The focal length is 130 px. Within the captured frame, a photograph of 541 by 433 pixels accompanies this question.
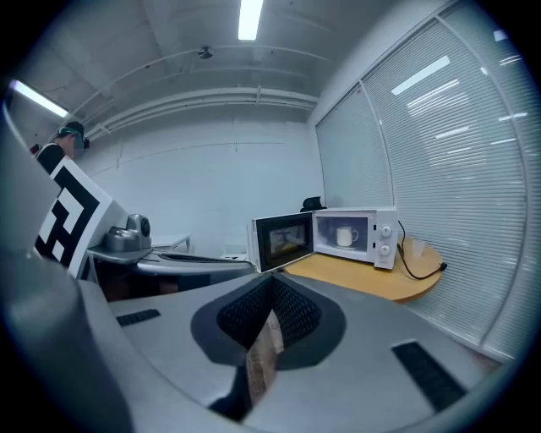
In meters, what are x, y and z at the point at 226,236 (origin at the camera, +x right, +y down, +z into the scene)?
(-0.746, 0.375, 2.015)

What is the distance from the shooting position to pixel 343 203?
5.471 ft

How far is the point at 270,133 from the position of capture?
215.6 cm

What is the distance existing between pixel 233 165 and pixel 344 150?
1716 mm

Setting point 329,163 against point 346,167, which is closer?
point 346,167

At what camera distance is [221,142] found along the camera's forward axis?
1991mm

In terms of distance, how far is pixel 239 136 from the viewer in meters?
2.051

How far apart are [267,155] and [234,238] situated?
1553 mm

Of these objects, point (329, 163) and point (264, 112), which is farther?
point (264, 112)

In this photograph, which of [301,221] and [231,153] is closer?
[301,221]

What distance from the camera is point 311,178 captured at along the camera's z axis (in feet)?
7.435

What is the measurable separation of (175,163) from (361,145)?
2800mm

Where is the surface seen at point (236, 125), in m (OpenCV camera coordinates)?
(-0.663, -1.617, 2.032)

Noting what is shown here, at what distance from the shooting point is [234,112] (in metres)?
2.009

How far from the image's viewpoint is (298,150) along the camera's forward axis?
224.2cm

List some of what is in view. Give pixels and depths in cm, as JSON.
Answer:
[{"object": "cup", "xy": [345, 237], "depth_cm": 64.4}]

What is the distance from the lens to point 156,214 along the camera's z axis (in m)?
1.779

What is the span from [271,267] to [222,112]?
274.1 centimetres
